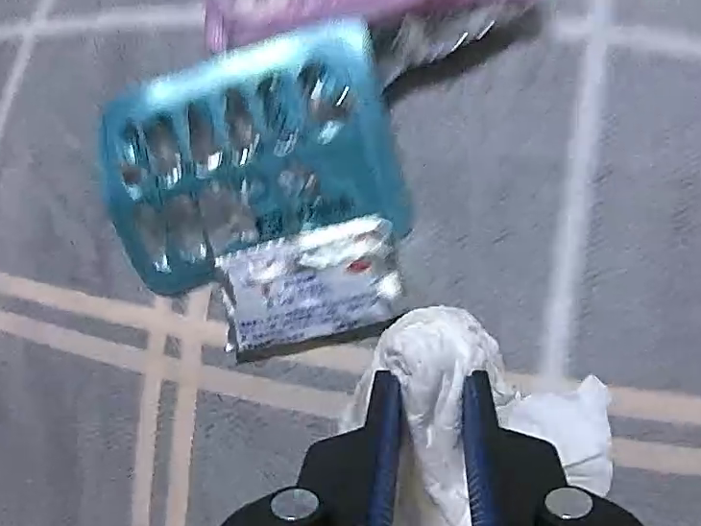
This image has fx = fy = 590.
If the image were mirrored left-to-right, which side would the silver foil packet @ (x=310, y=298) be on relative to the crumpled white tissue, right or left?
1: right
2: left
1: right
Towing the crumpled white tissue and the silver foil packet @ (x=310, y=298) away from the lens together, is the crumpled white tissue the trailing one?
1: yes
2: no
1: yes
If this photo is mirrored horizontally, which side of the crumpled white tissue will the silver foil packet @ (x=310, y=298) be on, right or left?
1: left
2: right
2: right
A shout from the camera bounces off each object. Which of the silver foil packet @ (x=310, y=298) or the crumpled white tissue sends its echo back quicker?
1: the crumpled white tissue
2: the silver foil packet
1: the crumpled white tissue
